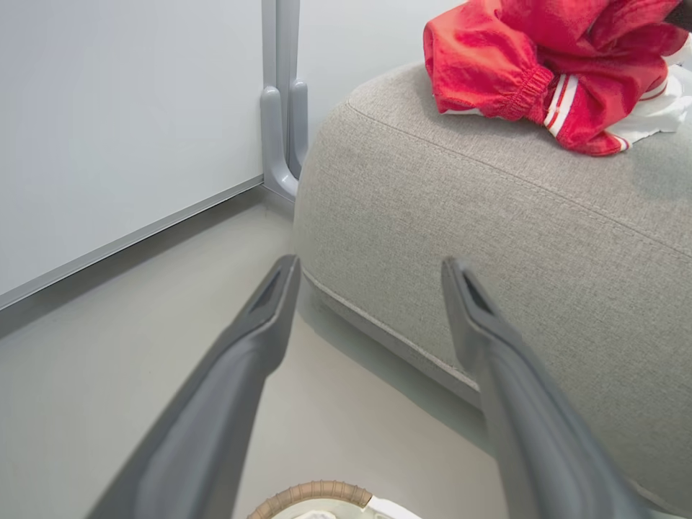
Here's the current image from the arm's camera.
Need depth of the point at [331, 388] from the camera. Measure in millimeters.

Around 472 millimeters

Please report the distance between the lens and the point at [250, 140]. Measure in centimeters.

Around 60.9 centimeters

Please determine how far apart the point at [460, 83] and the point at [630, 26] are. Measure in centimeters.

Around 12.3 centimeters

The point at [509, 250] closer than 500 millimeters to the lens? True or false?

True

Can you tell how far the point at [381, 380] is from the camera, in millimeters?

Around 488 millimeters

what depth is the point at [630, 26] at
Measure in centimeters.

Around 22.6 centimeters

